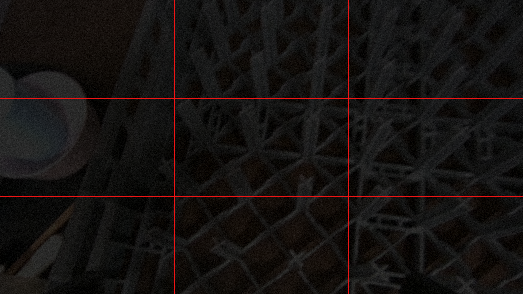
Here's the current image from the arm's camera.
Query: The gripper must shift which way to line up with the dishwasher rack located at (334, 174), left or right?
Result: right
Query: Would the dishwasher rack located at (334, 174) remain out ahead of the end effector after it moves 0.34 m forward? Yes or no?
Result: no
